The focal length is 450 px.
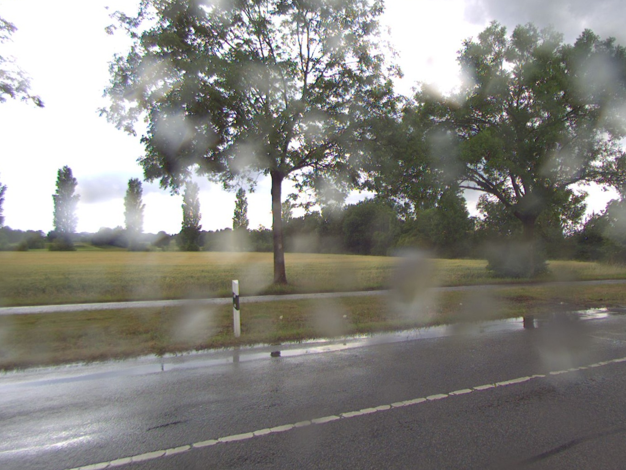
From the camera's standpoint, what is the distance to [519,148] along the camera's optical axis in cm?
2055

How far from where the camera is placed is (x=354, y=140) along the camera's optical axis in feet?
51.3

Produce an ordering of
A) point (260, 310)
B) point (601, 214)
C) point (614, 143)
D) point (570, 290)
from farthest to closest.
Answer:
point (601, 214)
point (614, 143)
point (570, 290)
point (260, 310)

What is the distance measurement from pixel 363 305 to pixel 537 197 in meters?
15.1

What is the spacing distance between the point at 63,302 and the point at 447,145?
16.9 m

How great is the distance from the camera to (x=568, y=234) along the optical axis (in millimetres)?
65980

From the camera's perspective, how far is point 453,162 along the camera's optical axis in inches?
824

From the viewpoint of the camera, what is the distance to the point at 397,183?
22600 mm

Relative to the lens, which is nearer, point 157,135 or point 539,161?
point 157,135

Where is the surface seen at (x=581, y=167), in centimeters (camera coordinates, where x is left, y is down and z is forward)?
(-1456, -351, 2350)

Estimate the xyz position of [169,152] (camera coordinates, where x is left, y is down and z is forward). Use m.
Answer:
(4.20, -2.33, 13.67)

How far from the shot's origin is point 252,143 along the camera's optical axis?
12.1m

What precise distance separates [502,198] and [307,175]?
423 inches

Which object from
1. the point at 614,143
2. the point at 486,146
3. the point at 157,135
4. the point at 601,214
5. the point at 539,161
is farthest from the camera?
the point at 601,214

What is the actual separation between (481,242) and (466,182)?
56893 millimetres

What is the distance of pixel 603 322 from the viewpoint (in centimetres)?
828

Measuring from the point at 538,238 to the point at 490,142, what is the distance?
184 ft

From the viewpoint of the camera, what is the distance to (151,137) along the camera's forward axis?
1409cm

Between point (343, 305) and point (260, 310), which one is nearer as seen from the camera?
point (260, 310)

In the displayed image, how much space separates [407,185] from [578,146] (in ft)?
33.1

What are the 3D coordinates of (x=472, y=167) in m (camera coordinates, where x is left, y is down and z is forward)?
(-9.20, -3.72, 25.45)

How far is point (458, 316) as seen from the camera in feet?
31.0

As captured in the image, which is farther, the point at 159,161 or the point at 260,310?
the point at 159,161
